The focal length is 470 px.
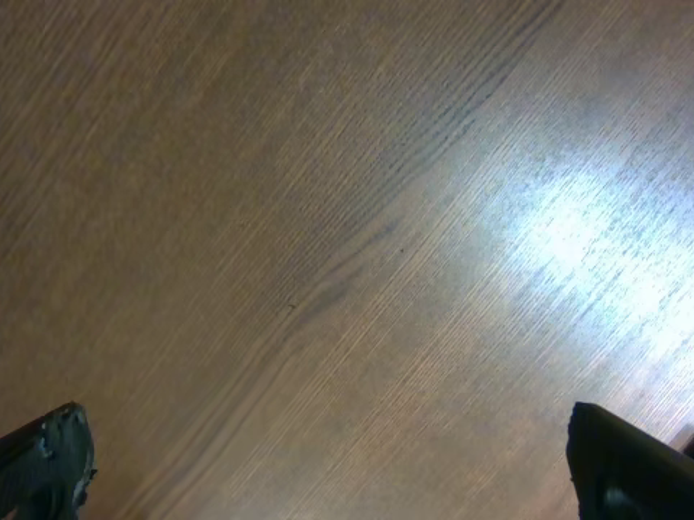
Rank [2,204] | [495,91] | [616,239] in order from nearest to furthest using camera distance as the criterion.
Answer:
[2,204] → [495,91] → [616,239]

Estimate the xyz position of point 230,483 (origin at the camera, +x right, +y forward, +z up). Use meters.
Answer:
(-0.079, 0.311, -0.150)

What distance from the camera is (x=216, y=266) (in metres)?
0.274

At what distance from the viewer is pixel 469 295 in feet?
1.033

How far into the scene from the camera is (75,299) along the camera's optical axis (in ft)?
0.855

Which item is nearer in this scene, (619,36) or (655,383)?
(619,36)

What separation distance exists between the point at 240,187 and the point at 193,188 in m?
0.027

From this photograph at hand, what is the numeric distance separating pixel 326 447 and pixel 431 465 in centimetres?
8.1

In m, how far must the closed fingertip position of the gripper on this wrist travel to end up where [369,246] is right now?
0.202

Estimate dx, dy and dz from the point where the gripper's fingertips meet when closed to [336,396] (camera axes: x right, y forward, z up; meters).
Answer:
(-0.002, 0.217, -0.056)

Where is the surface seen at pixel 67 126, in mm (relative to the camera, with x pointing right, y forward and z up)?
(-149, 239, 71)

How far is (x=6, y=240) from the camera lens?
24.5 centimetres

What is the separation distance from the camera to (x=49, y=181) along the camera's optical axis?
9.58 inches

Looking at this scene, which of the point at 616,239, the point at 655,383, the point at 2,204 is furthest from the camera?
the point at 655,383

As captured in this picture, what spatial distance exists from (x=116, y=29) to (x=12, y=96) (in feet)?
0.210

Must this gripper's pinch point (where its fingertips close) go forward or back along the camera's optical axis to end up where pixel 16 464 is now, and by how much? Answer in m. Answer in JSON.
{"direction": "back", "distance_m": 0.026}

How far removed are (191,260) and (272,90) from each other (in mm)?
108

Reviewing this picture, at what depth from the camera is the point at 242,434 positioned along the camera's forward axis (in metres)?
0.304

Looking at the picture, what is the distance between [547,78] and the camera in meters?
0.291

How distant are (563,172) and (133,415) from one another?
1.026ft

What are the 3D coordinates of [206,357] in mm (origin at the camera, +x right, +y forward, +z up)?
(-88, 286, -61)

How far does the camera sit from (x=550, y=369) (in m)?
0.343

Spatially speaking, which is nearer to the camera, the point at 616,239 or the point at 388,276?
the point at 388,276

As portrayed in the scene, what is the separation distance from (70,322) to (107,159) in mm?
98

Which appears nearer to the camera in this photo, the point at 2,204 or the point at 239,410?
the point at 2,204

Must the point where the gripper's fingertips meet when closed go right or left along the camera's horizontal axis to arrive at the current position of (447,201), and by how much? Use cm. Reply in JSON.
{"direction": "right", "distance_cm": 6.8}

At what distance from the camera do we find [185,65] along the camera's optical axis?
0.804 feet
